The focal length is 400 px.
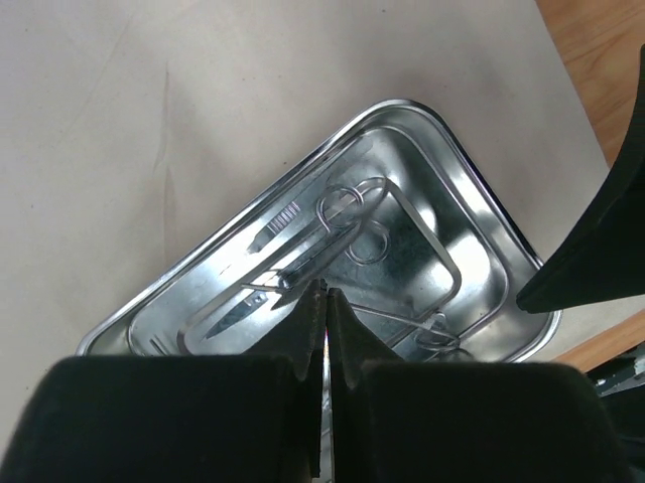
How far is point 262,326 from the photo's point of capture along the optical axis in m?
0.254

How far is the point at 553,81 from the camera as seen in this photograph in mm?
227

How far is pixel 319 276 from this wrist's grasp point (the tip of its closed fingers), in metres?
0.098

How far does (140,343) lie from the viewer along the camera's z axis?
25.4 centimetres

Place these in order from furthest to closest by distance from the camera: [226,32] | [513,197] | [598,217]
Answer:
[513,197] → [226,32] → [598,217]

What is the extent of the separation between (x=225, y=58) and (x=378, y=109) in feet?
0.313

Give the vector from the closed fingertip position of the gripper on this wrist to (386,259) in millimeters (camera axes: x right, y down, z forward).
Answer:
(37, -10, 97)

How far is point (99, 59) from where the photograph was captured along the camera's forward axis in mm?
220

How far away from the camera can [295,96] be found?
0.741 feet

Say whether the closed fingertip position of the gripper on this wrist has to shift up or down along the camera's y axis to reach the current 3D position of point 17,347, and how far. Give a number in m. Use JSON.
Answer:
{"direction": "down", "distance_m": 0.048}

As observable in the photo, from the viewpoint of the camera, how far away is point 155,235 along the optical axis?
0.240 m

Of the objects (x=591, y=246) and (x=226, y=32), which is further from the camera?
(x=226, y=32)

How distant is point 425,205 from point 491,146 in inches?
2.05

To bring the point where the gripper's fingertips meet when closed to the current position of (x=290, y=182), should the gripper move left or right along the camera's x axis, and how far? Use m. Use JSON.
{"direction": "left", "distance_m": 0.022}

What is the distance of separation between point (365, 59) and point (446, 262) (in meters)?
0.130

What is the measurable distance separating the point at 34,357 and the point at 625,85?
40.7 cm

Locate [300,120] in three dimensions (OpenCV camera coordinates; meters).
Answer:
(-0.016, -0.073, 0.229)

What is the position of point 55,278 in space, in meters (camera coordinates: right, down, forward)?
(-0.172, 0.021, 0.245)

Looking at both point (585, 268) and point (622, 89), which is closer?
point (585, 268)

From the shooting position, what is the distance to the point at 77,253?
9.52 inches

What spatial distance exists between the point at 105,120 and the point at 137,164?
1.20 inches

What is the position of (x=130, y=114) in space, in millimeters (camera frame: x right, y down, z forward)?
(-115, -76, 226)

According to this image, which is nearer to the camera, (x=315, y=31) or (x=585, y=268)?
(x=585, y=268)

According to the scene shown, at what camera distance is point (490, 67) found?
0.738 feet

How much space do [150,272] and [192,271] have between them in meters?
0.027

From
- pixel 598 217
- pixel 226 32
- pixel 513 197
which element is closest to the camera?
pixel 598 217

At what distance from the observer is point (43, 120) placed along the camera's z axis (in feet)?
0.742
